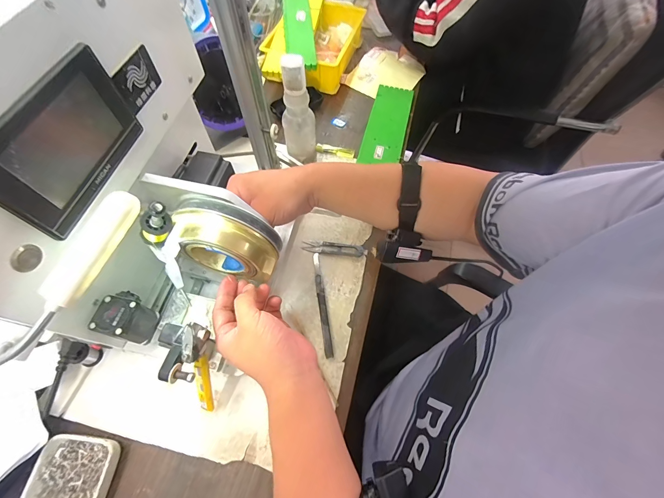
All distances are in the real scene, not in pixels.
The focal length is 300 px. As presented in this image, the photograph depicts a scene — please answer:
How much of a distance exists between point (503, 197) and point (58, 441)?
588 millimetres

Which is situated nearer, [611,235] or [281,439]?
[611,235]

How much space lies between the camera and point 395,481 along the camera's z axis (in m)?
0.284

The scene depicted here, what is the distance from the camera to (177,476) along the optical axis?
1.178ft

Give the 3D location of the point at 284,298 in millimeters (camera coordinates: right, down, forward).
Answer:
(-74, 77, 462)

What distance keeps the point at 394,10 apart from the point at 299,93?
0.364 meters

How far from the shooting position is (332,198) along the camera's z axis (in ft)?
1.207

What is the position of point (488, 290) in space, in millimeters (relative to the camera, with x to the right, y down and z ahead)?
(269, 72, 512)

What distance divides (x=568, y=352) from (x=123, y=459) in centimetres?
49.8

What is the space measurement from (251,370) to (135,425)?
0.706 feet

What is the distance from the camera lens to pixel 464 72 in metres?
0.721

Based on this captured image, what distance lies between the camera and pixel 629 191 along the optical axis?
240 mm

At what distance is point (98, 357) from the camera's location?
422 mm

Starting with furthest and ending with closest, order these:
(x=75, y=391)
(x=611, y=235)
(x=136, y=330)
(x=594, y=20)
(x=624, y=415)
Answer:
(x=594, y=20)
(x=75, y=391)
(x=136, y=330)
(x=611, y=235)
(x=624, y=415)

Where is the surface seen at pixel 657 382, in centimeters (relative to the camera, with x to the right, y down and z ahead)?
(19.7, 8.1, 18.0)

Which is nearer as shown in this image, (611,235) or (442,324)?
(611,235)

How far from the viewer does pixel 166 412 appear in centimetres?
38.8

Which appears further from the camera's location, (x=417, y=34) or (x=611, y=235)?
(x=417, y=34)

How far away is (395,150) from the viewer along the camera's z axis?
1.938 ft

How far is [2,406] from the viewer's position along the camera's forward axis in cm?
37.4

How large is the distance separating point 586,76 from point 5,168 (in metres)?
1.071

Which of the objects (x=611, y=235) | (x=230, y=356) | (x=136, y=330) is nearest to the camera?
(x=611, y=235)

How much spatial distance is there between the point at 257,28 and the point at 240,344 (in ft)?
2.436
